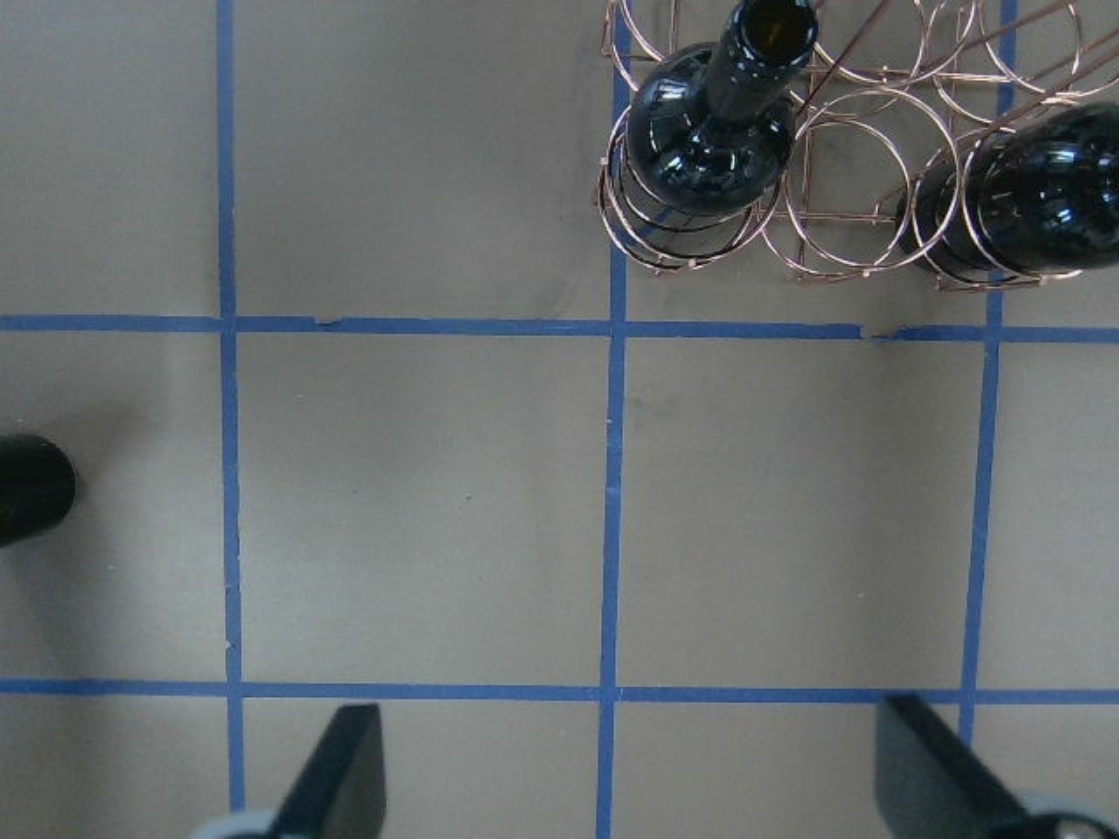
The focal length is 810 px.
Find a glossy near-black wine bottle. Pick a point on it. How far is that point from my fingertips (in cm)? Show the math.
Where the fingertips would meet: pixel (624, 717), depth ≈ 16.0 cm
Glossy near-black wine bottle: pixel (708, 131), depth ≈ 31.9 cm
Ahead = object depth − fingertip depth = 31.9 − 16.0 = 15.9 cm
Right of the fingertips ≈ 4.4 cm
Down from the fingertips ≈ -17.2 cm
Distance = √(ahead² + right² + down²) = √(15.9² + 4.4² + (-17.2)²) = 23.8 cm
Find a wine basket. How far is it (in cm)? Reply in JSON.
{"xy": [833, 222], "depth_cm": 50.3}
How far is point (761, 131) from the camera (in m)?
0.32
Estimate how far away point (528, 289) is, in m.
0.51
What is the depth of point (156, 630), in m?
0.53
